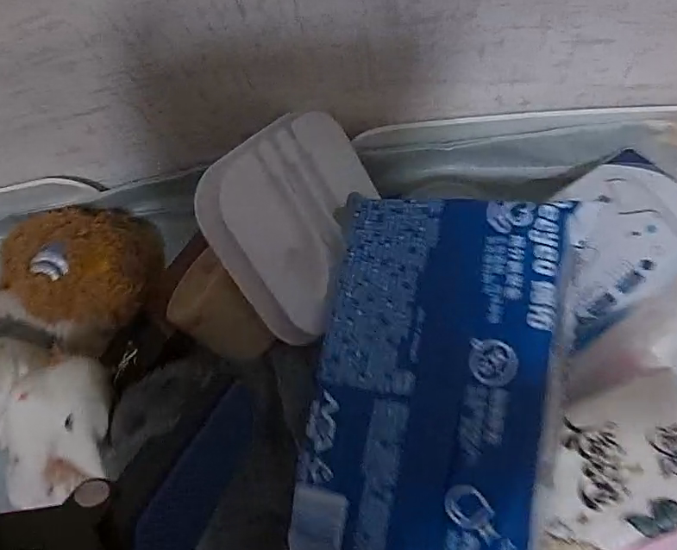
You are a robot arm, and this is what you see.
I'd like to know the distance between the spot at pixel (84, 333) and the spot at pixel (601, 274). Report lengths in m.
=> 0.185 metres
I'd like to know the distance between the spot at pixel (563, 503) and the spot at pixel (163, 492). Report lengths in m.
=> 0.117 metres
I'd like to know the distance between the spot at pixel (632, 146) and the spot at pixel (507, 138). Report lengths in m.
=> 0.051 metres
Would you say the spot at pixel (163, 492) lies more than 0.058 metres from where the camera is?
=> yes
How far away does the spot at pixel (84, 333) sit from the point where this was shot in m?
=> 0.179 metres
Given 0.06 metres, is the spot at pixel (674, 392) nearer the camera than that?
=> no
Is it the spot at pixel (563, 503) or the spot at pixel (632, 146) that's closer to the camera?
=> the spot at pixel (563, 503)
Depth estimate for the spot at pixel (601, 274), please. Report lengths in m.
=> 0.165 metres
